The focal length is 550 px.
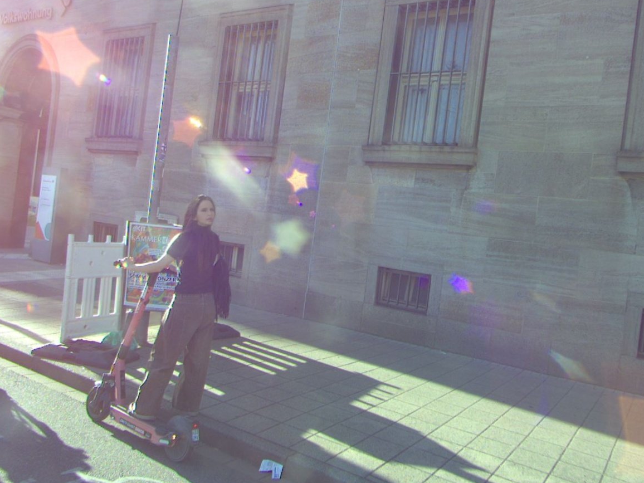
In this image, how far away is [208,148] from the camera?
966cm

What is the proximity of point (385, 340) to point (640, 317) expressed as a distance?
10.3 ft

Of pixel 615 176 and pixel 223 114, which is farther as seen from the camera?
pixel 223 114

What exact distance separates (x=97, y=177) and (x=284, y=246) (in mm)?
5124

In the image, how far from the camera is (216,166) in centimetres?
965

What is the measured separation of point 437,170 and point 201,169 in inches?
176

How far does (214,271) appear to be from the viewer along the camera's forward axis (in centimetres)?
411

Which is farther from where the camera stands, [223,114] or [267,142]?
[223,114]

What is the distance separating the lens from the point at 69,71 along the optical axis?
12.3m

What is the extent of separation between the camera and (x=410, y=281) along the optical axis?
762 centimetres

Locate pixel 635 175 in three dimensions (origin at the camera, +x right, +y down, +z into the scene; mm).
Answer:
(3472, -701, 5888)

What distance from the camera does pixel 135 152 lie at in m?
10.8

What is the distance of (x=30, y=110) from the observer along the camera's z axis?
48.9 ft

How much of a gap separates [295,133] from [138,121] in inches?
151

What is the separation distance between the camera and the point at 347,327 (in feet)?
26.0

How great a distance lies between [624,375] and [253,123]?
6784 mm

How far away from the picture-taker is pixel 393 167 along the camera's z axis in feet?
25.2

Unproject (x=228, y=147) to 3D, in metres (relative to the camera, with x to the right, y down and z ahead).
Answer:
(-1.56, -1.52, 9.35)

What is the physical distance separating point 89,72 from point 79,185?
2.32 metres

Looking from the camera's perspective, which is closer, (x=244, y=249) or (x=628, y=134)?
(x=628, y=134)

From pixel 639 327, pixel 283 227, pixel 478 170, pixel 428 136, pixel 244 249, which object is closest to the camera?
pixel 639 327

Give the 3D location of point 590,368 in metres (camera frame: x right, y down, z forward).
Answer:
(3.06, 1.39, 6.08)

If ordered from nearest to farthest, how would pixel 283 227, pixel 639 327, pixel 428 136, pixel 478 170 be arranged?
1. pixel 639 327
2. pixel 478 170
3. pixel 428 136
4. pixel 283 227
